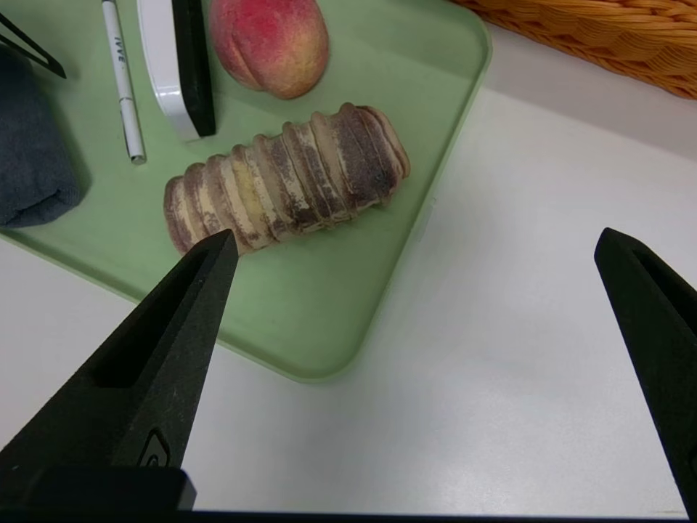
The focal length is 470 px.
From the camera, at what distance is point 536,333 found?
0.281 m

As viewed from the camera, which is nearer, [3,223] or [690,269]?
[690,269]

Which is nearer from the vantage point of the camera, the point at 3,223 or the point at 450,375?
the point at 450,375

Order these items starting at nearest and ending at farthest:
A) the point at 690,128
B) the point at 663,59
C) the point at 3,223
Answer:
the point at 663,59 → the point at 690,128 → the point at 3,223

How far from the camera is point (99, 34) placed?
0.360 metres

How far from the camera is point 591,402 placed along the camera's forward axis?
270mm

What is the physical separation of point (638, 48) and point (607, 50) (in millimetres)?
32

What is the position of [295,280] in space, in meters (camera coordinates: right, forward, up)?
(-0.034, 0.307, -0.013)

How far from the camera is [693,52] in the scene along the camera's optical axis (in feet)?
0.754

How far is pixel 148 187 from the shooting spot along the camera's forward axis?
0.333 meters

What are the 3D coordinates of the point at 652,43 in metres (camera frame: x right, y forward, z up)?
(0.163, 0.243, 0.117)

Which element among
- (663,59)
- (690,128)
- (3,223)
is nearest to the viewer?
(663,59)

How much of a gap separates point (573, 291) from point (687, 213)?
0.088 m

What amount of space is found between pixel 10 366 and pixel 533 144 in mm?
379

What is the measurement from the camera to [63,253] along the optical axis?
33.4cm

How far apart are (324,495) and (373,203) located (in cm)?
18.0

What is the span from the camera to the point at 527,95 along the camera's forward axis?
1.012ft

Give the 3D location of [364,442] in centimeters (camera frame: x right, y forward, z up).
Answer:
(1.0, 28.5, -11.0)

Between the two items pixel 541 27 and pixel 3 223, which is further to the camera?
pixel 3 223

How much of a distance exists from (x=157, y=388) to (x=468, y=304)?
238mm

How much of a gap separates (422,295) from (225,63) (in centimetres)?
18.9

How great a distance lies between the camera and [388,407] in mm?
286

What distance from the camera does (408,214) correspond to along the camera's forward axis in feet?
0.997
